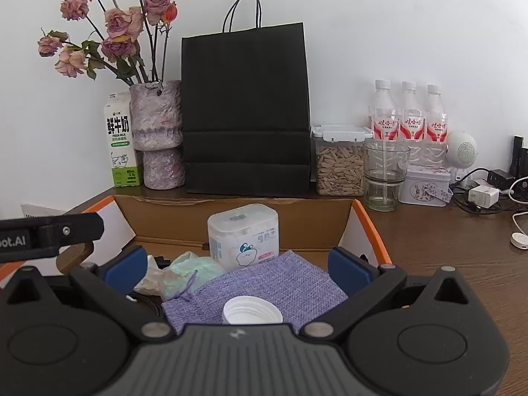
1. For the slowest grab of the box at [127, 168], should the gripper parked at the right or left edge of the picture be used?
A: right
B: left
A
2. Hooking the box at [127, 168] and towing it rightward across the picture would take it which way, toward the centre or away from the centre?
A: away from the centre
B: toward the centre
B
